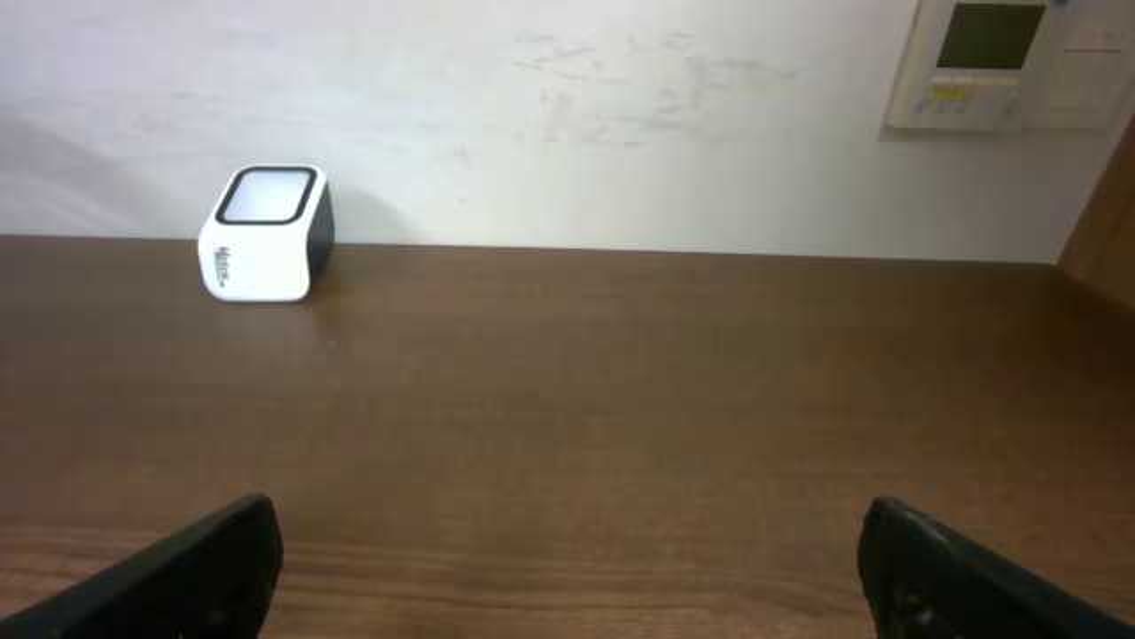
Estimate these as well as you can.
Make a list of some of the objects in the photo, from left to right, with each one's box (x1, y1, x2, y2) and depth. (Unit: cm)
- white cube device: [197, 165, 335, 302], 48.0 cm
- white wall control panel: [887, 0, 1076, 131], 53.5 cm
- white wall control panel: [1032, 21, 1131, 128], 54.4 cm

